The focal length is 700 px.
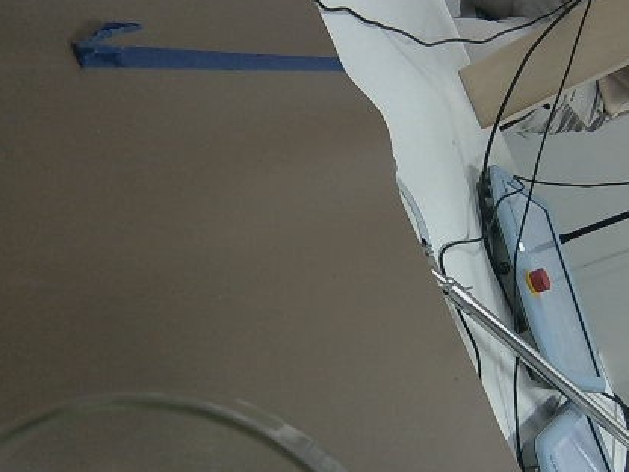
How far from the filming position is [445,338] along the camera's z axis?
44.8 cm

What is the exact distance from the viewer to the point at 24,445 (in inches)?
7.78

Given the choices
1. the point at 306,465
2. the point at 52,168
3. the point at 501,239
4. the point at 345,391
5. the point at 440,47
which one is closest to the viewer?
the point at 52,168

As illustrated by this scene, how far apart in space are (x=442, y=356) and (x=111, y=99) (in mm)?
256

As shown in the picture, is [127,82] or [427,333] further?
[427,333]

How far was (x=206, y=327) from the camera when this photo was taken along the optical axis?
276 mm

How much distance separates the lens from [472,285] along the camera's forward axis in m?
0.814

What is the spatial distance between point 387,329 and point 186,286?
151 millimetres

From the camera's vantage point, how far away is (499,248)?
0.884 meters

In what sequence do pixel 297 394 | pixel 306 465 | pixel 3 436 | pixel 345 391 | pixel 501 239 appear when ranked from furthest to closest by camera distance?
pixel 501 239 → pixel 345 391 → pixel 297 394 → pixel 306 465 → pixel 3 436

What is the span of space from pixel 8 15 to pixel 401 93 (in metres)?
0.635

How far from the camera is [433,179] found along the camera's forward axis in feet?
2.728

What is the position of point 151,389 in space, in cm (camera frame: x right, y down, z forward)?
(-5.5, 5.3, 24.2)

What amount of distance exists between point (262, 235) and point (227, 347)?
2.60 inches

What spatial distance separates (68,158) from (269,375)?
11.7 centimetres

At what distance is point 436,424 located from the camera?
1.300ft

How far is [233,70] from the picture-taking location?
14.26 inches

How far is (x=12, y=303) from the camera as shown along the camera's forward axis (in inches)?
8.45

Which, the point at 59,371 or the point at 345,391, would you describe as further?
the point at 345,391

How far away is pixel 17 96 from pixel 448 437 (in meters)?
0.289

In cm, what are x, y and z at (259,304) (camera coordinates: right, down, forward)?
(-2.4, 3.0, 30.8)

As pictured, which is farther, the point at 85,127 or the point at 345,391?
the point at 345,391

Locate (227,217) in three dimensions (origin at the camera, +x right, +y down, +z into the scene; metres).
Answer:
(-0.038, -0.008, 0.313)
